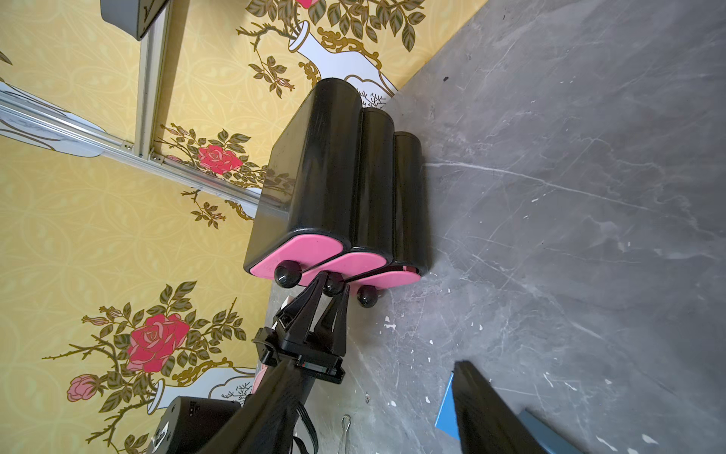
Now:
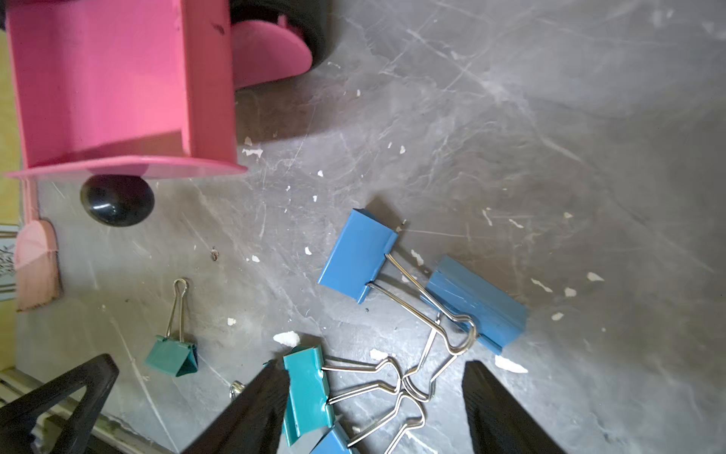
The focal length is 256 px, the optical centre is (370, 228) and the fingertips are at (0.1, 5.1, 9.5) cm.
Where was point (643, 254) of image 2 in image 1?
[682, 421]
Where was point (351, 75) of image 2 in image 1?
[444, 280]
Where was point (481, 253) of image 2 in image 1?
[551, 410]
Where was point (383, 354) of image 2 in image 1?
out of view
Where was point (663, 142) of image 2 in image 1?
[659, 327]
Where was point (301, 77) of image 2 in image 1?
[415, 282]
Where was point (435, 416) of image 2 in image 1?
out of view
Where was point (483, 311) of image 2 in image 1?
out of view
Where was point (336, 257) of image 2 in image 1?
[445, 406]
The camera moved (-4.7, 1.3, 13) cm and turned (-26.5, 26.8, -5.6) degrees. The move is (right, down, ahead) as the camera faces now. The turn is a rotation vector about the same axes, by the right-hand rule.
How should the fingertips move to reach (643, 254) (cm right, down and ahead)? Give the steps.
Same point in image 1: (682, 421)
Lens distortion: small
Corrected for the turn = (682, 421) rotated by (26.5, -26.8, 5.6) degrees = (451, 260)
Parallax in x = 451 - 643 = -192 px
Pixels from centre = 451 - 370 = 81 px
Depth = (focal length × move right - pixels from centre × move ahead) / parallax = (256 × (-4.7) - 81 × 13) / (-192) = (-1203.2 - 1053) / (-192) = -2256.2 / (-192) = 11.8 cm
Right of the camera = (x - centre x) × depth / focal length = (643 - 370) × 11.8 / 256 = 12.6 cm
Down from the camera = (y - centre y) × depth / focal length = (254 - 228) × 11.8 / 256 = 1.2 cm
Offset = (right, down, depth) - fingertips = (12.6, 1.2, 11.8) - (0.1, 5.1, 9.5) = (12.5, -3.9, 2.3) cm
Between the fingers? no
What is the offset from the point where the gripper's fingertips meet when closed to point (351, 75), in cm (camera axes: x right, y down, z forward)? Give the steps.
Same point in image 1: (444, 280)
Lens distortion: small, but non-square pixels can throw off triangulation
Depth ≈ 18.4 cm
Right of the camera ≈ -1.3 cm
Down from the camera ≈ -10.2 cm
Offset = (right, down, depth) - fingertips = (-1.3, -10.2, 18.4) - (0.1, 5.1, 9.5) = (-1.4, -15.3, 8.9) cm
Between the fingers? no
